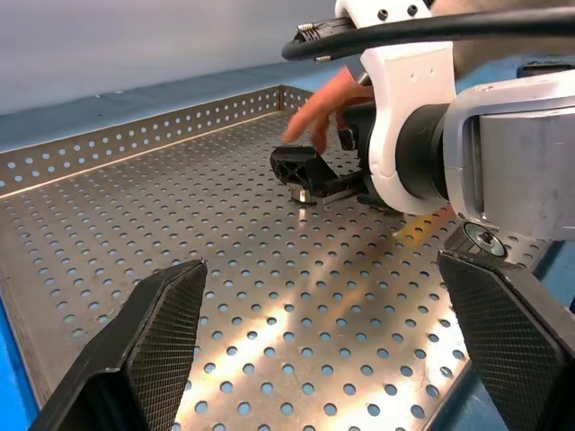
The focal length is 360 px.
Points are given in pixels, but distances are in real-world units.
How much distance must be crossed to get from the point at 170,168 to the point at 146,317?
341 millimetres

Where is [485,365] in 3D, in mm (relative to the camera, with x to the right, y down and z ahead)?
(45, 33, 81)

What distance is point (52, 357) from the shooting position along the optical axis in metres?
0.198

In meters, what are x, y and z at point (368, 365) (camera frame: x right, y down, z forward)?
(0.045, 0.083, 0.201)

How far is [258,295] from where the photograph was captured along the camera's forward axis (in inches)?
9.51

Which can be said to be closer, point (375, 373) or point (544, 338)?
point (544, 338)

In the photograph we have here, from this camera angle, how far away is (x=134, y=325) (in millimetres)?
68

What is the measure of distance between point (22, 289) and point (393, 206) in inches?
9.81

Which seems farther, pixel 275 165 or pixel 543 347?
pixel 275 165

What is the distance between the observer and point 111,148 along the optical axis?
0.395m

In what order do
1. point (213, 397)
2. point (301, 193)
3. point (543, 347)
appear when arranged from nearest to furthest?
point (543, 347) → point (213, 397) → point (301, 193)

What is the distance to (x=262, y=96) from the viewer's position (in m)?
0.521

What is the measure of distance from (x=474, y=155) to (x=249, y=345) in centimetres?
15.5

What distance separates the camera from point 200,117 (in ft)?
1.508

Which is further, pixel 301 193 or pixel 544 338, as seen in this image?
pixel 301 193

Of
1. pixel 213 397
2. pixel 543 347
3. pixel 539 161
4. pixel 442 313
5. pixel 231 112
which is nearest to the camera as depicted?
pixel 543 347

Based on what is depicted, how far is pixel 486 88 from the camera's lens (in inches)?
5.19

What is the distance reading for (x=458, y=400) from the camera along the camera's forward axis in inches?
7.35

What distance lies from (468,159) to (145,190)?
0.294 m

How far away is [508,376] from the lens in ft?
0.232

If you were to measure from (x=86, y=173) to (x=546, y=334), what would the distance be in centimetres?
41.1

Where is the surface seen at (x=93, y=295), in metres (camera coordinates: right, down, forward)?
(-0.132, 0.051, 0.238)

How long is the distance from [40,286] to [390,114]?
25.0 cm
